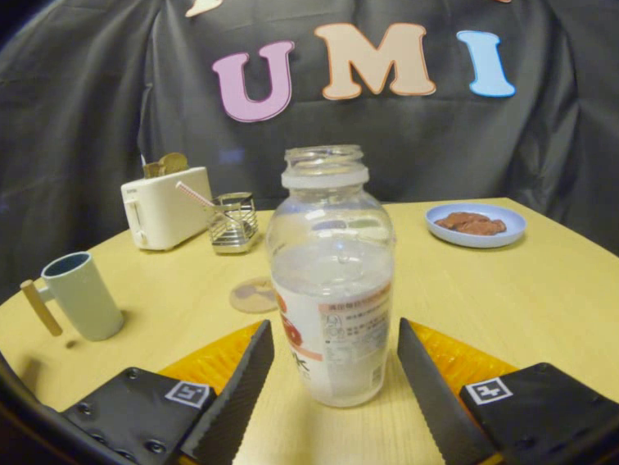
Q: Looking at this photo, is the point at (363, 60) or the point at (416, 335) farther from where the picture was taken? Use a full sentence.
A: Out of the point at (363, 60) and the point at (416, 335), the one further from the camera is the point at (363, 60).
Q: How far back from the lens is the point at (321, 31)? Use a full sentence.
A: The distance from the camera to the point at (321, 31) is 23.9 in.
Q: Relative to the camera, is the point at (144, 259) farther off than the point at (199, 328)? Return a boolean.
A: True
Q: please estimate depth for the point at (516, 347)
Use a full sentence.
A: Along the camera's viewing axis, the point at (516, 347) is 6.8 in out.
Q: How far is the point at (528, 273) from where the picture was taken? Use a full sentence.
A: Measured from the camera, the point at (528, 273) is 10.6 in away.
Q: If you stretched a string from the point at (321, 31) straight to the point at (144, 259), how long would it be? Use a full sentence.
A: Measured point to point, the point at (321, 31) and the point at (144, 259) are 33.8 in apart.
Q: What's the 3D distance the point at (199, 328) to the point at (528, 273)? Use a full sentence.
A: The direct distance between the point at (199, 328) and the point at (528, 273) works out to 16.6 in.
